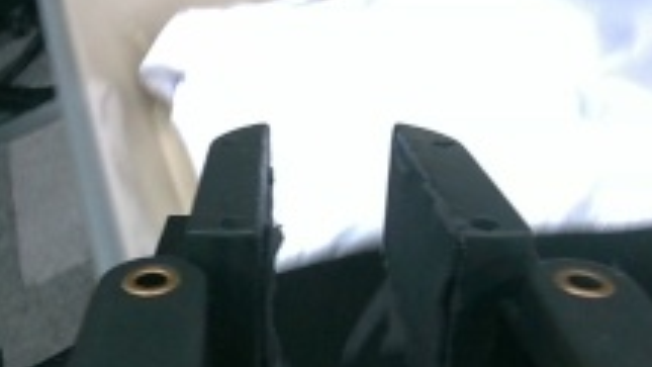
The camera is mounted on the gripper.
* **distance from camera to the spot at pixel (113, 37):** 27.2 centimetres
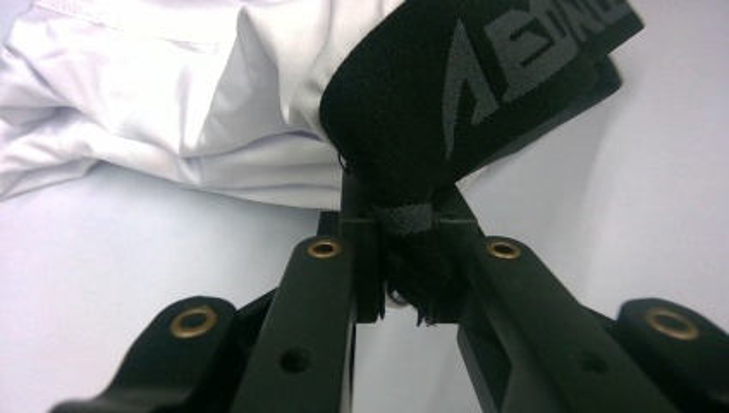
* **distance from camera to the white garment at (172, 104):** 12.9 centimetres
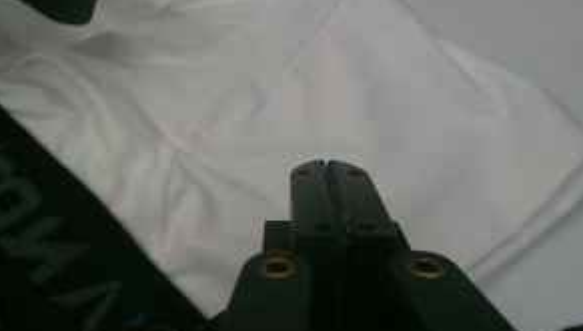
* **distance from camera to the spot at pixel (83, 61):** 20.4 centimetres
